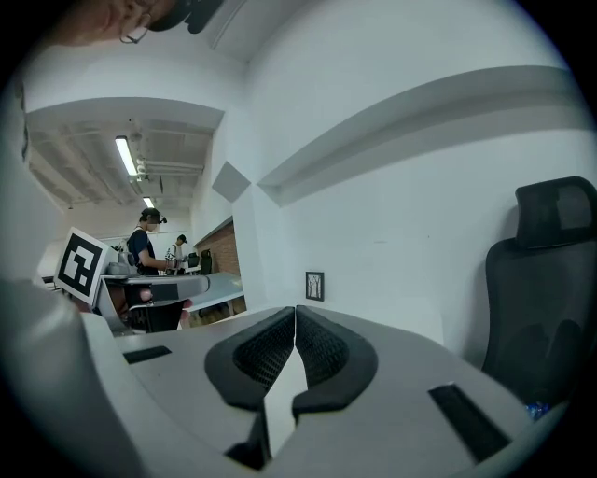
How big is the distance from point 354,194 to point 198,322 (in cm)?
265.3

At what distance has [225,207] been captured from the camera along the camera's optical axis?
1.413m

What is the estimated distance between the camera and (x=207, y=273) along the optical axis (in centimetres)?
231.8

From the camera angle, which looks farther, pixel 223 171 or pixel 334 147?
pixel 223 171

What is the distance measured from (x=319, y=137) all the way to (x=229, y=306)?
94.72 inches

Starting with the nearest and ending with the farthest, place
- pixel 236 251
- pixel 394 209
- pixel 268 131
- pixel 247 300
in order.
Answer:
pixel 394 209 < pixel 268 131 < pixel 247 300 < pixel 236 251

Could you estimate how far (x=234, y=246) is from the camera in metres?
1.641

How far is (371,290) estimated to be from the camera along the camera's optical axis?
537 mm

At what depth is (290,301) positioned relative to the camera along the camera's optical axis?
32.67 inches

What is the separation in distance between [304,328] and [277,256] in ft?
2.579

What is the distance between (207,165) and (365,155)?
8.498 feet

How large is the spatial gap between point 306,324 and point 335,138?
0.627m

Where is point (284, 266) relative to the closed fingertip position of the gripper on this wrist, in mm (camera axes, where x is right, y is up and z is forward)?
(-80, -143, 782)

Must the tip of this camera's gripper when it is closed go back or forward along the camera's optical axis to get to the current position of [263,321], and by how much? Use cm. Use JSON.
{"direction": "back", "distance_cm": 2.2}

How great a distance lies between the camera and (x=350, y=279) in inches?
23.94

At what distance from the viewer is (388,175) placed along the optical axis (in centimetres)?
45.6

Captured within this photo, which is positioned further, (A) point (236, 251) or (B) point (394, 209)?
(A) point (236, 251)

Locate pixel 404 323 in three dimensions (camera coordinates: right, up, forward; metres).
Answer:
(0.393, -0.322, 0.395)

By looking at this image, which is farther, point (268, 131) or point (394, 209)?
point (268, 131)

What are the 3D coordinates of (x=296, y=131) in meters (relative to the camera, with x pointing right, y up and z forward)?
(-0.006, 0.471, 0.547)

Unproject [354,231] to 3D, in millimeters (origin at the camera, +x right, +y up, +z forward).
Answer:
(247, 18, 581)

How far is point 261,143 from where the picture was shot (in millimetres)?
751

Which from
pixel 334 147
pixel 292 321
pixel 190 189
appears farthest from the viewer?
pixel 190 189

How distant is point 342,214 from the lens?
616 millimetres

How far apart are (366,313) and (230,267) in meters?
1.787

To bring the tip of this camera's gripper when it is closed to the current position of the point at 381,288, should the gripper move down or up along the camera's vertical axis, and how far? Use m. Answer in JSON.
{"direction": "down", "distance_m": 0.160}

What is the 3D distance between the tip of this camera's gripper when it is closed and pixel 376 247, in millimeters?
523
